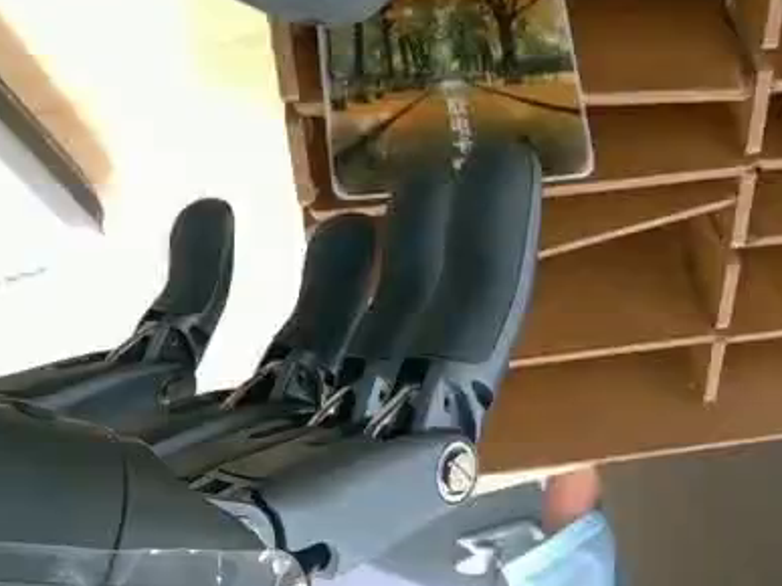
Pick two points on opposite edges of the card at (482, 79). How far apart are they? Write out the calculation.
Real size ≈ 5.5 cm
Endpoints: (326, 94), (576, 71)
Size in pixels = sqrt((576 - 326)^2 + (94 - 71)^2) = 251 px
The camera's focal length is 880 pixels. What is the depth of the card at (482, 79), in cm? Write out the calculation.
Depth = focal length * real size / size in pixels = 880 * 5.5 / 251 = 19.3 cm
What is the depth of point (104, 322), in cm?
41.1
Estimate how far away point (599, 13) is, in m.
0.214
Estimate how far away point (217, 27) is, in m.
0.276
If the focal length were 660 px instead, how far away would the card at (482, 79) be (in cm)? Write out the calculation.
Depth = focal length * real size / size in pixels = 660 * 5.5 / 251 = 14.5 cm
